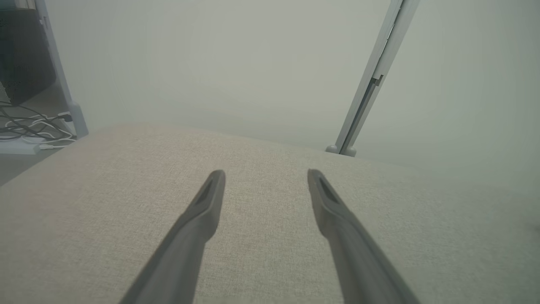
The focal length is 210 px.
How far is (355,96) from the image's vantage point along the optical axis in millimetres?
665

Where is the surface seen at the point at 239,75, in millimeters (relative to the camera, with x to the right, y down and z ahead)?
(-95, -268, 641)

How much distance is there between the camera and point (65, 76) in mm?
665

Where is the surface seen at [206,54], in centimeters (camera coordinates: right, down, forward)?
(-19.1, -32.1, 61.1)

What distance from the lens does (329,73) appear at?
63.2 centimetres

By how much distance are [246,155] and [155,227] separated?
191 mm

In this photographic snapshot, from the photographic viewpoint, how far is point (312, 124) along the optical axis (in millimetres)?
721

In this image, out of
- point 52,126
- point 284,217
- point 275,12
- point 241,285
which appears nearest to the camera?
point 241,285

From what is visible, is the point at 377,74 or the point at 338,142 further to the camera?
the point at 338,142

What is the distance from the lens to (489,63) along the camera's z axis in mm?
591

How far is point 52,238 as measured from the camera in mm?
192

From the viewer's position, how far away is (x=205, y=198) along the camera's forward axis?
86 mm

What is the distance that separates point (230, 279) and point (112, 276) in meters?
0.103

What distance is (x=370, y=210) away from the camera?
0.295m

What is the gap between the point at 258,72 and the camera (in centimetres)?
63.6

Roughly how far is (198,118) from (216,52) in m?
0.227

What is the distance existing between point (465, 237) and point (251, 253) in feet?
1.011

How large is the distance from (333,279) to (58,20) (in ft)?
3.138

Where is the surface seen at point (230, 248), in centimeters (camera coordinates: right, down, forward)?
(-4.1, 9.1, 21.3)

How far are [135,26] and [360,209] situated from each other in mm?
745

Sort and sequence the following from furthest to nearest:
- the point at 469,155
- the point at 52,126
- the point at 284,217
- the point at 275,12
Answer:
the point at 52,126, the point at 469,155, the point at 275,12, the point at 284,217

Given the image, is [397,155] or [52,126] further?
[52,126]

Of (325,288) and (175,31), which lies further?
(175,31)
